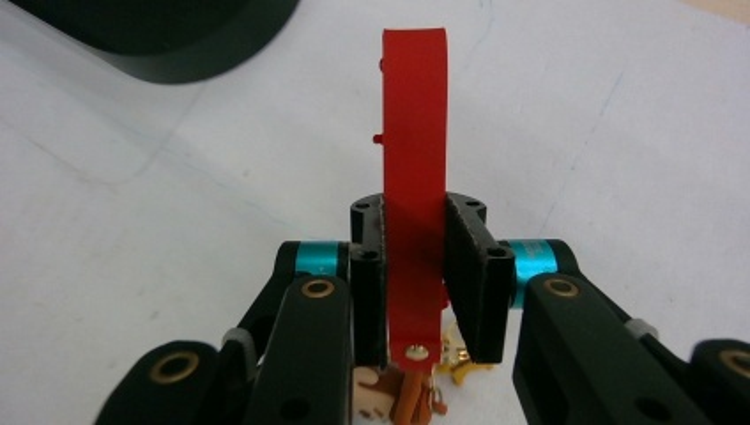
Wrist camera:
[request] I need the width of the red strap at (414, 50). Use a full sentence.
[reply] Side to side, the width of the red strap at (414, 50) is about 17 mm.
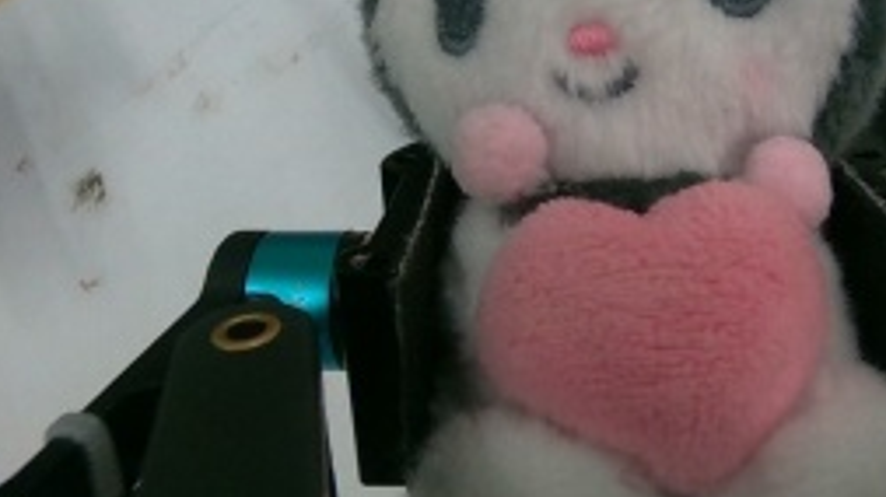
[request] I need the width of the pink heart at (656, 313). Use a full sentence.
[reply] Side to side, the width of the pink heart at (656, 313) is about 30 mm.
